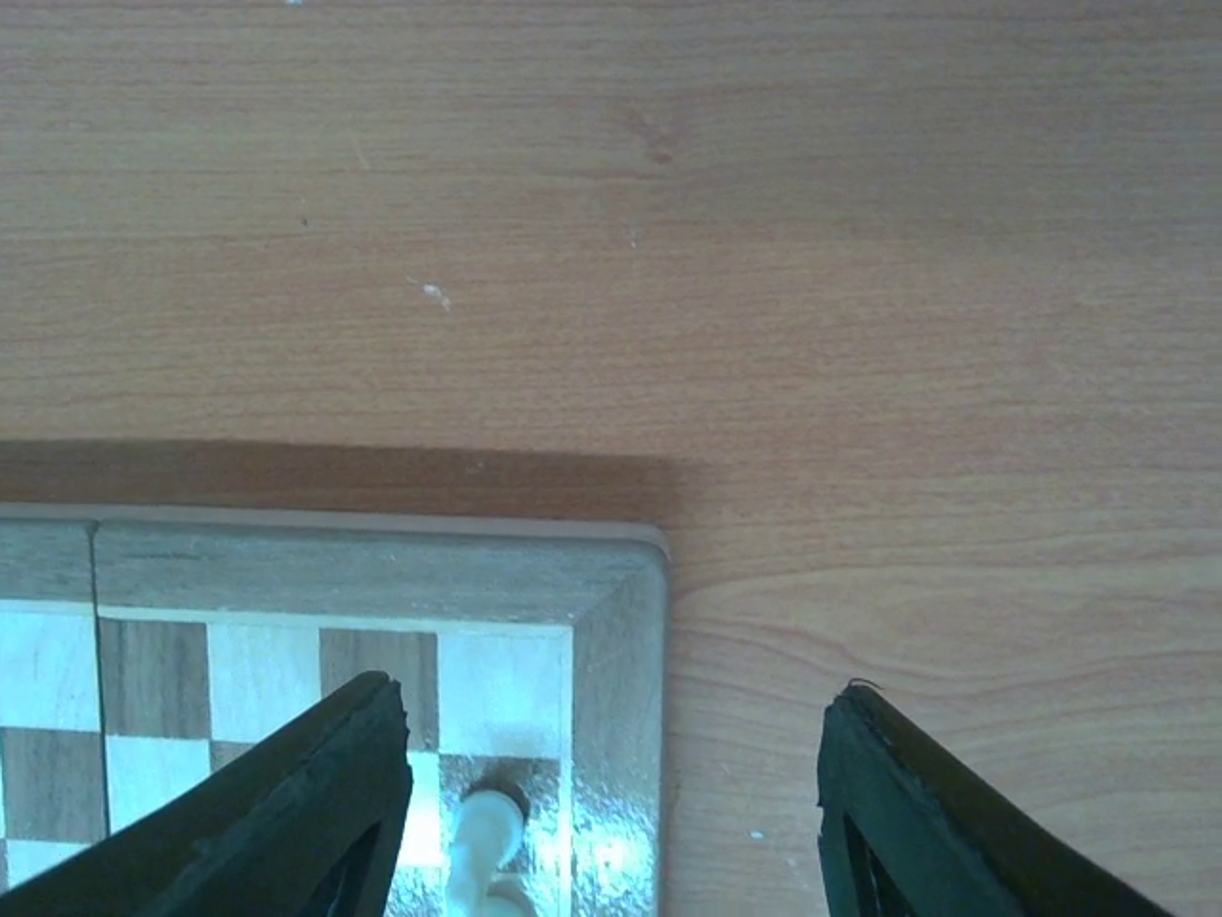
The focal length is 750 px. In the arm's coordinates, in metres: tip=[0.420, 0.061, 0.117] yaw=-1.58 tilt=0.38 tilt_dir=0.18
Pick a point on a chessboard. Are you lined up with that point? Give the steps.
Chessboard: at (167, 635)
Going straight down, the gripper lands at: (648, 577)
Gap right in the image ≈ -0.120 m
Gap up in the image ≈ -0.018 m
Image right, in the arm's axes = (cos(yaw), sin(yaw)) = (cos(-1.58), sin(-1.58)) = (-0.009, -1.000)
Image up, in the arm's axes = (-sin(yaw), cos(yaw)) = (1.000, -0.009)
Move = gap right * image right + gap up * image up = -0.120 * (-0.009, -1.000) + (-0.018) * (1.000, -0.009) = (-0.017, 0.120) m
Target = tip + move = (0.420, 0.061) + (-0.017, 0.120) = (0.403, 0.181) m
Length of the move = sqrt((-0.017)^2 + 0.120^2) = 0.121 m
Lined up (within 0.02 m)? 0.121 >= 0.02, so no
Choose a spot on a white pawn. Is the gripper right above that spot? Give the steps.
White pawn: at (489, 826)
Going straight down, the gripper lands at: (648, 577)
Gap right in the image ≈ -0.036 m
Gap up in the image ≈ -0.058 m
Image right, in the arm's axes = (cos(yaw), sin(yaw)) = (cos(-1.58), sin(-1.58)) = (-0.009, -1.000)
Image up, in the arm's axes = (-sin(yaw), cos(yaw)) = (1.000, -0.009)
Move = gap right * image right + gap up * image up = -0.036 * (-0.009, -1.000) + (-0.058) * (1.000, -0.009) = (-0.058, 0.037) m
Target = tip + move = (0.420, 0.061) + (-0.058, 0.037) = (0.362, 0.098) m
Length of the move = sqrt((-0.058)^2 + 0.037^2) = 0.069 m
Lined up (within 0.02 m)? 0.069 >= 0.02, so no
